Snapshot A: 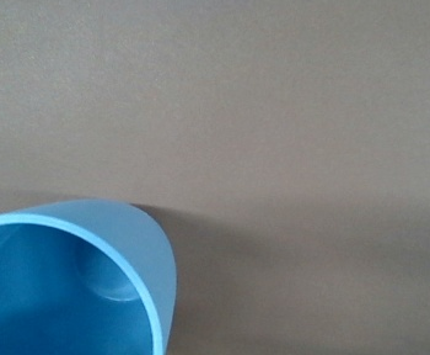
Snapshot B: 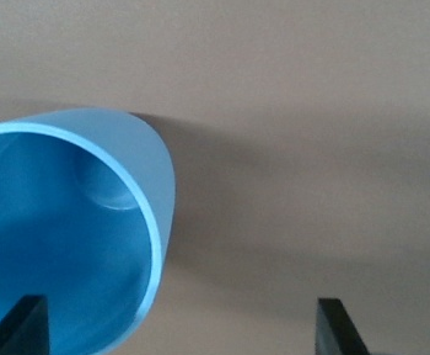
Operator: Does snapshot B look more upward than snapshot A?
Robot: no
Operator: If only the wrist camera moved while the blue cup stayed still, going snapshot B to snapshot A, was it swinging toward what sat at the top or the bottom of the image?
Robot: the top
